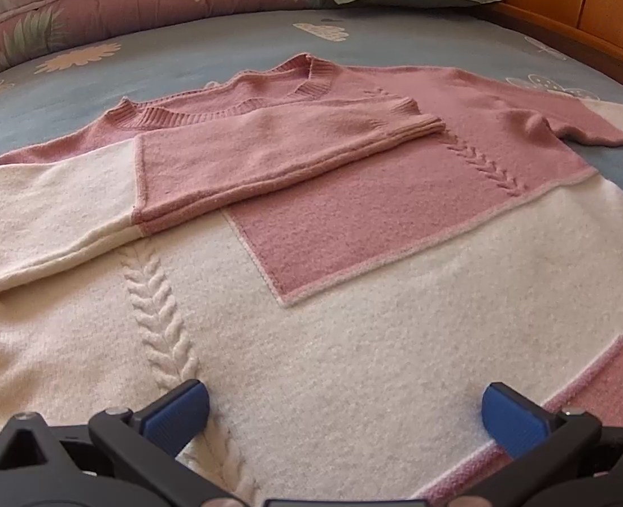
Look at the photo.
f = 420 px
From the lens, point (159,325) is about 0.17 meters away.
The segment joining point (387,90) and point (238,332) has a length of 0.30 meters.
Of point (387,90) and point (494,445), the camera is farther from point (387,90).
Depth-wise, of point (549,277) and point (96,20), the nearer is point (549,277).
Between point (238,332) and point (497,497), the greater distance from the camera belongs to point (238,332).
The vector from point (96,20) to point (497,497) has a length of 0.87 meters.
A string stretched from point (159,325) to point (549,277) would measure 0.19 meters.
